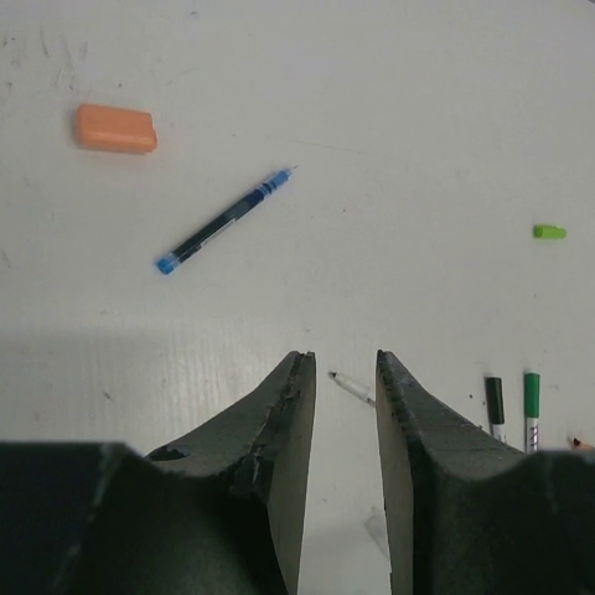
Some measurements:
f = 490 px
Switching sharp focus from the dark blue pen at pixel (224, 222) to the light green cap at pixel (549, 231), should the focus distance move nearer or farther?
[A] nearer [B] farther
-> [B] farther
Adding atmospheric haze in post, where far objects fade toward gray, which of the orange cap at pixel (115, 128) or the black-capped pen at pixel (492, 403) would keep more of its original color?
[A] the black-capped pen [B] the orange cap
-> [B] the orange cap
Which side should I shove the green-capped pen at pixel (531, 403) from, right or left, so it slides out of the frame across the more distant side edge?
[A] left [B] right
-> [B] right
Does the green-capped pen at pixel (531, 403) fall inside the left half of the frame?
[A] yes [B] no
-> [B] no
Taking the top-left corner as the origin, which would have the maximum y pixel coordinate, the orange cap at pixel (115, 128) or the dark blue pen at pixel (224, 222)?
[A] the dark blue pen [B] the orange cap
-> [A] the dark blue pen
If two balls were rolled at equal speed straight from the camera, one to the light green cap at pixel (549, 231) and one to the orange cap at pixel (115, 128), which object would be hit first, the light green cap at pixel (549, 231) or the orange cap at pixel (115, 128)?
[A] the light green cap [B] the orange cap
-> [B] the orange cap
